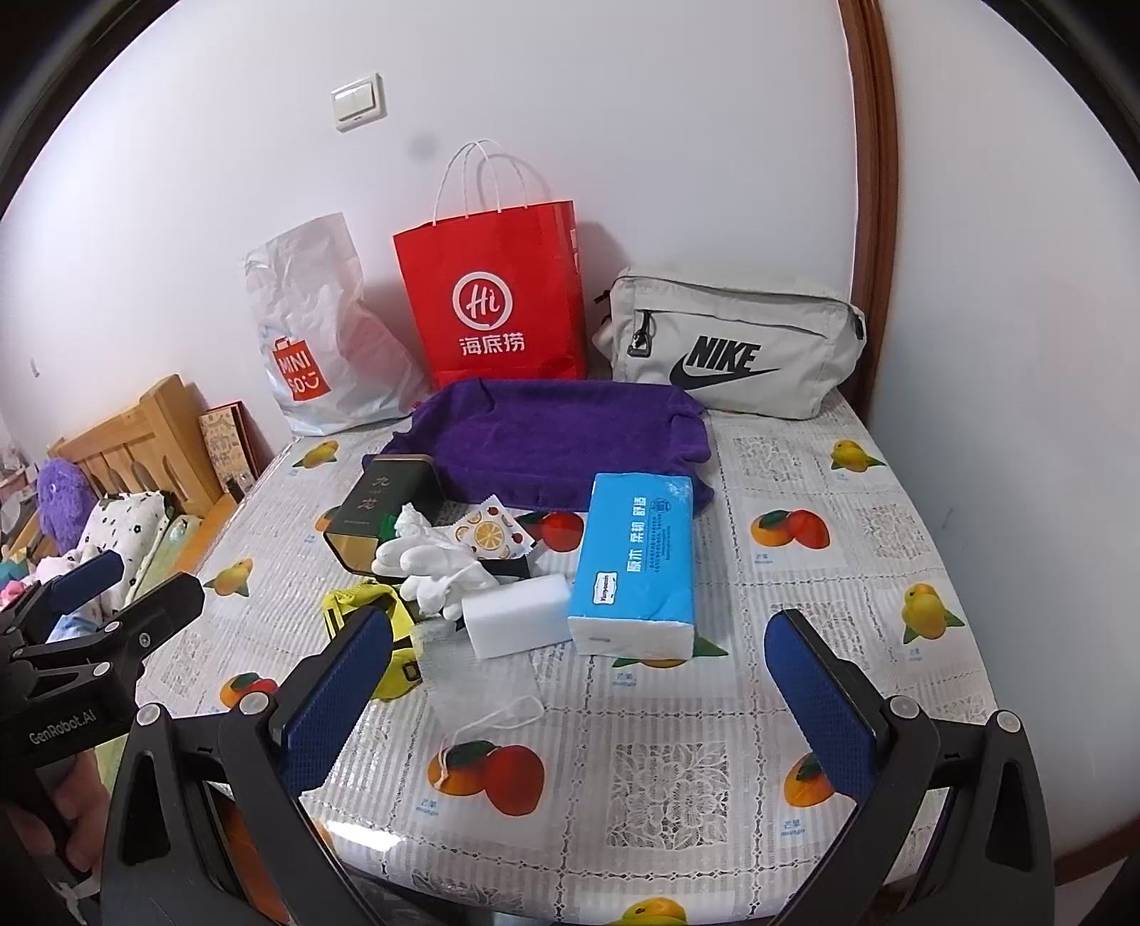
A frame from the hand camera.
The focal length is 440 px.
Which way, left or right in the camera view, would the white drawstring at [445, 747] need to slide to close the horizontal gap with the blue tissue pack? Return JSON.
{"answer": "right"}
In a left-right mirrored copy of the photo, which side of the blue tissue pack is the yellow pouch on, left or right? Return JSON.
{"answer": "right"}
